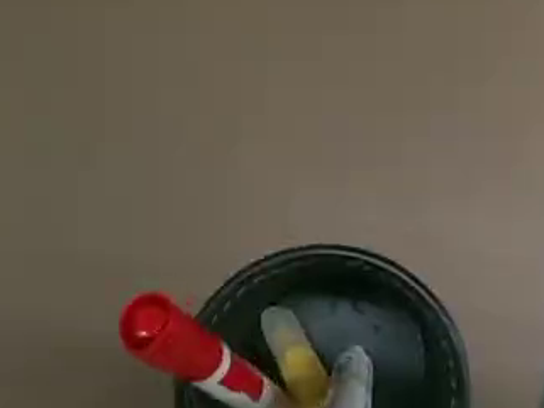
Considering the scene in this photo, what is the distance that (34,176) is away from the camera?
0.321m

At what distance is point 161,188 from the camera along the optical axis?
31.2 cm

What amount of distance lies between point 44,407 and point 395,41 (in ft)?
0.754

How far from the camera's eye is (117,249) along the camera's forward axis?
311 mm

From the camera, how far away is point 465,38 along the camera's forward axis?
30.2cm

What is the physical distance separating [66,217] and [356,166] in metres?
0.134

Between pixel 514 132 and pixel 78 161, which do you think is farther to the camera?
pixel 78 161

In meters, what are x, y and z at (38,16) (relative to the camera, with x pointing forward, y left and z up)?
(0.332, 0.106, 0.086)

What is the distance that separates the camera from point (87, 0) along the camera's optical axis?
13.00 inches

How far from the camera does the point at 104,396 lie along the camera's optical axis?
0.302 metres

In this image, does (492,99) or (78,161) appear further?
(78,161)

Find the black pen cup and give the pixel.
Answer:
[429, 351]

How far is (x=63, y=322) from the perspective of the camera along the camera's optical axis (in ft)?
1.015

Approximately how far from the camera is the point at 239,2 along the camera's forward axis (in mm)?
320

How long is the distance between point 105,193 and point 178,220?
0.036 meters

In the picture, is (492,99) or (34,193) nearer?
(492,99)

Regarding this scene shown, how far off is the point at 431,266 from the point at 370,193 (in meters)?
0.043

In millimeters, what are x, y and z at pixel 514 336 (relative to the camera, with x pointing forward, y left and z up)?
(278, -108, -59)
